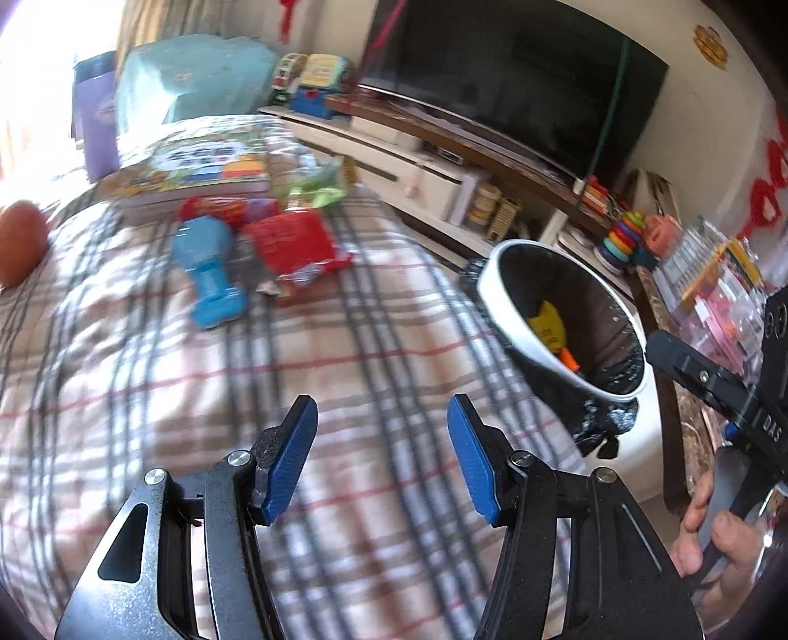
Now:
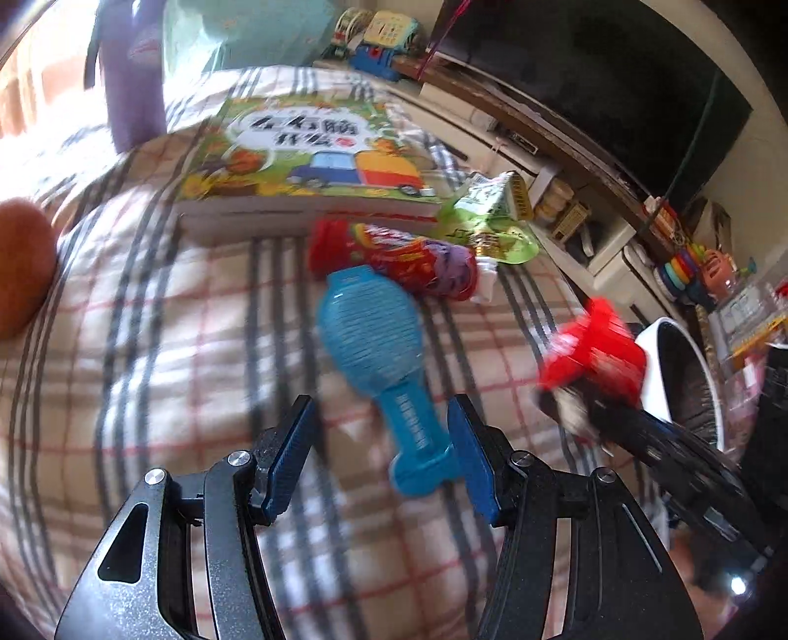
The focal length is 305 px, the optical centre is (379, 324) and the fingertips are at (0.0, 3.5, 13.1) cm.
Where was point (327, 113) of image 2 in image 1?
[218, 144]
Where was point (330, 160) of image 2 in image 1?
[208, 169]
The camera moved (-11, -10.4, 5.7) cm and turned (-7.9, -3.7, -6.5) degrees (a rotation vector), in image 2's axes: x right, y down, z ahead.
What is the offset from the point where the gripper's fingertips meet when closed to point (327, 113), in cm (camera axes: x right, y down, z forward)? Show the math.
Match in image 1: (218, 144)
Lens distortion: too large to triangulate
Depth ≈ 21.7 cm
Right of the camera ≈ -4.6 cm
Down from the camera ≈ -18.3 cm
Offset = (right, down, depth) - fingertips = (-4.6, -18.3, 21.7) - (0.0, 3.5, 13.1) = (-4.6, -21.8, 8.6) cm
Between the fingers? no
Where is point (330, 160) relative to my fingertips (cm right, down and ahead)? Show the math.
Match in image 1: (208, 169)
Lens distortion: too large to triangulate
Depth ≈ 17.9 cm
Right of the camera ≈ -3.2 cm
Down from the camera ≈ -10.8 cm
Offset = (right, down, depth) - fingertips = (-3.2, -10.8, 17.9) - (0.0, 3.5, 13.1) = (-3.2, -14.3, 4.8) cm
Between the fingers? no
